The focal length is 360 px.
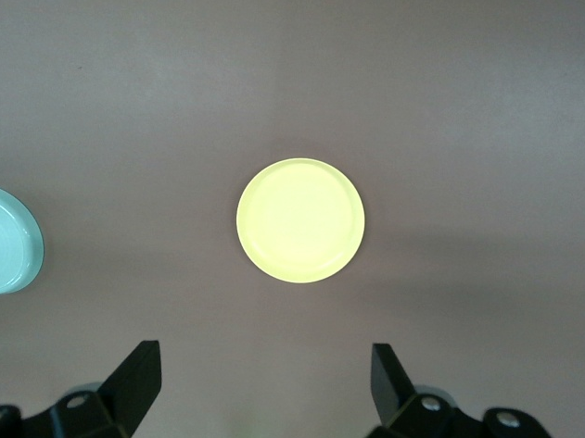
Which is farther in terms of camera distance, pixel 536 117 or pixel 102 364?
pixel 102 364

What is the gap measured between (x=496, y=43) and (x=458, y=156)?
0.156 metres

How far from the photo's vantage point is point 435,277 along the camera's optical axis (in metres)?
0.548

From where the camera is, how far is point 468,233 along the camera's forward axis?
0.532 metres

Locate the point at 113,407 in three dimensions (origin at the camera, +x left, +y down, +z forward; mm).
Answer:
(57, 60, 113)

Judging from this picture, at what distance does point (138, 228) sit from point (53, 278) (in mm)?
176

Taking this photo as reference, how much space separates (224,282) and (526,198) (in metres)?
0.470

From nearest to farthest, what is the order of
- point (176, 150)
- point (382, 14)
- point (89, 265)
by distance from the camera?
point (382, 14) → point (176, 150) → point (89, 265)

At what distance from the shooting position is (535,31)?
47.6cm

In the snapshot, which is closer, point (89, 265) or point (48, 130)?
point (48, 130)

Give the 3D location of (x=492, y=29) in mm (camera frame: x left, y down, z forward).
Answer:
(-269, -255, 478)

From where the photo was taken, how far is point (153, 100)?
521mm

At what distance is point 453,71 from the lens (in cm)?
49.1

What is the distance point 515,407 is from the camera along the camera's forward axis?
1.899 feet

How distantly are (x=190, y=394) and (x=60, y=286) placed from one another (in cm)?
28.3

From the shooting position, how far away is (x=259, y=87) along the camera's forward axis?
1.672 ft

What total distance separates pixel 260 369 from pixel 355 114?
434 millimetres

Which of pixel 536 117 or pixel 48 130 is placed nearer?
pixel 536 117

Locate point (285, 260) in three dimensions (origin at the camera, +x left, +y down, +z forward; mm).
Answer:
(11, 64, 550)

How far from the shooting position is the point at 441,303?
55.5cm

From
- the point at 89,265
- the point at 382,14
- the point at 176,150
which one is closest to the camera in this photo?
the point at 382,14

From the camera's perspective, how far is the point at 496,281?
0.544 metres

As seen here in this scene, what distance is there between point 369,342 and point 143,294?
0.374 metres
